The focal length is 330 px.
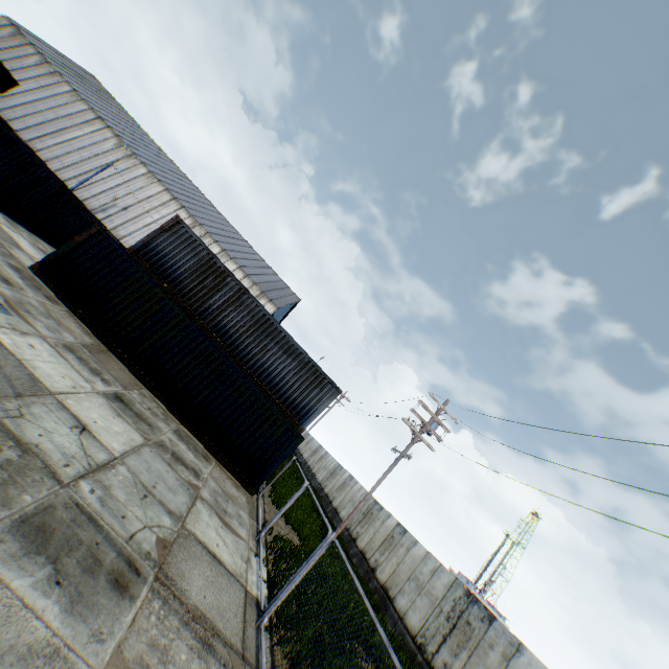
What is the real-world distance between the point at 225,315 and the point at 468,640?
1644 centimetres

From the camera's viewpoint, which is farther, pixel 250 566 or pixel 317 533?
pixel 317 533

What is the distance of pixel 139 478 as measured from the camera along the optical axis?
728 cm

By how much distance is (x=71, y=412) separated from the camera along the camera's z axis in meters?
7.09

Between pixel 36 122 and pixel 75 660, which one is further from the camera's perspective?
pixel 36 122

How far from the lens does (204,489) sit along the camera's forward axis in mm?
9820

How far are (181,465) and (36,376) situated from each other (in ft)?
14.5

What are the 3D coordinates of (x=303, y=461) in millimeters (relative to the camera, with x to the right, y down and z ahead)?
(-4134, 17027, 44844)

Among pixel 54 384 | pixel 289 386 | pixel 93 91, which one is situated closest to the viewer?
pixel 54 384

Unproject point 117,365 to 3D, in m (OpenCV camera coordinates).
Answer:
(-7.99, 1.14, 12.32)

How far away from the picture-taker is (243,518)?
10570 mm

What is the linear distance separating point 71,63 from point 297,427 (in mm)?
64080

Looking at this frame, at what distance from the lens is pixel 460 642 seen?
1223 centimetres

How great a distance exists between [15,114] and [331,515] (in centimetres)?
5401

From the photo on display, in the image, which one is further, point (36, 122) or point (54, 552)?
point (36, 122)

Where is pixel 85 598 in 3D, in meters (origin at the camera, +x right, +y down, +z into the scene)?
(-3.00, 3.17, 4.02)

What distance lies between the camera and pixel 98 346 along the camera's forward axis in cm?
1223

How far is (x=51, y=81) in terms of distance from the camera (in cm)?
4012

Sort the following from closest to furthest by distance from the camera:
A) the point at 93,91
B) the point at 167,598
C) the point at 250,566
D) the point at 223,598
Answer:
the point at 167,598
the point at 223,598
the point at 250,566
the point at 93,91

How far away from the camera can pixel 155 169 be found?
142 ft

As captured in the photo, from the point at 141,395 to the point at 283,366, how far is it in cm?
663

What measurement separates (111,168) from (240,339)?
3763 cm

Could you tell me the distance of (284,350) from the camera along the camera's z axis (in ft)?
55.9
